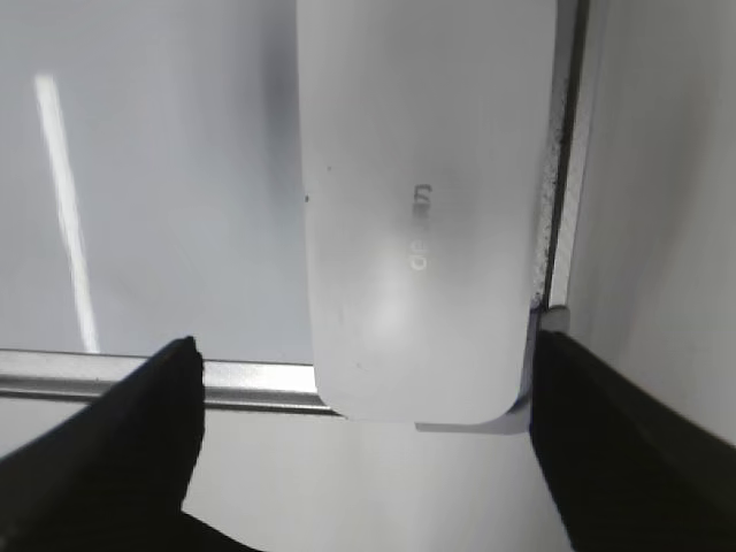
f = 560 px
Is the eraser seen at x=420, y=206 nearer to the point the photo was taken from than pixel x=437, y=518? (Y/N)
Y
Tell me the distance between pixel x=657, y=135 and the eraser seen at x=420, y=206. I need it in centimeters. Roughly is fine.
8
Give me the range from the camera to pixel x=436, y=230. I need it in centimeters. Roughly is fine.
17
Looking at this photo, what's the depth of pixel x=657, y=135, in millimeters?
179
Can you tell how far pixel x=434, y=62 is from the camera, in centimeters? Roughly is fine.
15
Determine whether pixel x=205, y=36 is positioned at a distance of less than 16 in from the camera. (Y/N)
Y
